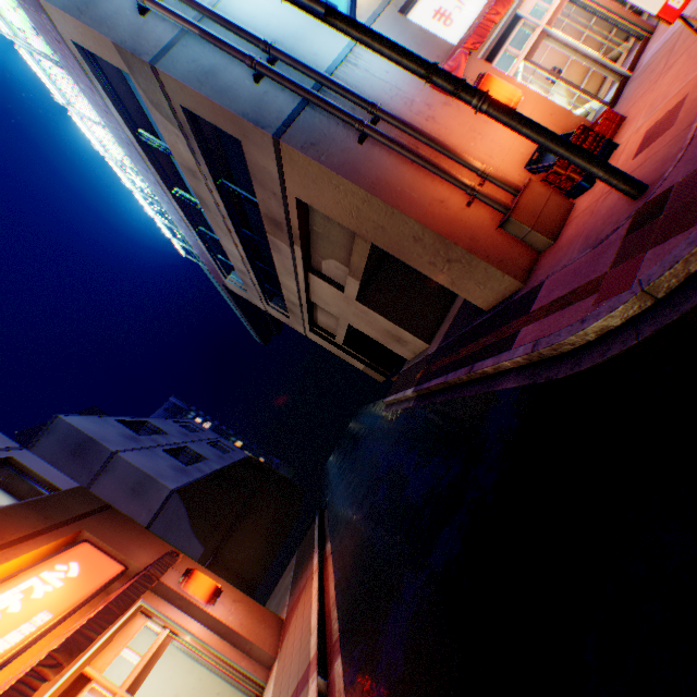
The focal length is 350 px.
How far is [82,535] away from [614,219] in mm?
12106

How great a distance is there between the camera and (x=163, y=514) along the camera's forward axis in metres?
14.5

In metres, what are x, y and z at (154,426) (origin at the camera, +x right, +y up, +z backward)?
(-12.40, -4.97, -22.23)

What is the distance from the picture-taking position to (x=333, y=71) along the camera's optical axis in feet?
24.6

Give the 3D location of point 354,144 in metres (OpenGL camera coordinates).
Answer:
(0.12, 4.18, -7.14)

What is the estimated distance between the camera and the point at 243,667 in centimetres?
754

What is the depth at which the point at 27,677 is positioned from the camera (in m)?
4.16

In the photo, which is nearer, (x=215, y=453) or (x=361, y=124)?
(x=361, y=124)

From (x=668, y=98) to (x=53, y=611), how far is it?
1308 centimetres

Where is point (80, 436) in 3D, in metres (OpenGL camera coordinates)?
(-11.42, -3.73, -14.83)

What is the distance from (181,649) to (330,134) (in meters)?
11.3

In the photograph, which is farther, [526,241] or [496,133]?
[496,133]

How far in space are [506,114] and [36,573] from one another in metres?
10.8

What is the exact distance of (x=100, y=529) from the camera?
8469 millimetres

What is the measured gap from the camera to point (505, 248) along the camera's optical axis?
6918 mm

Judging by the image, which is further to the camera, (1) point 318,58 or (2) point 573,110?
(2) point 573,110

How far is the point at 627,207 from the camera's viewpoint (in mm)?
4621

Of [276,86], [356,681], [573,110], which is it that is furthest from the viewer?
[573,110]

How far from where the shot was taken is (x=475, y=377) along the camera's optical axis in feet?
22.4

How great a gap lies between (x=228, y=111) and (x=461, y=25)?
238 inches

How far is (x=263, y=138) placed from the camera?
7.25m

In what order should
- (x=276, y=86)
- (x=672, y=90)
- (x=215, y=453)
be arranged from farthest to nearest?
(x=215, y=453) → (x=276, y=86) → (x=672, y=90)

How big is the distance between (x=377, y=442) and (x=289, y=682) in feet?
24.1
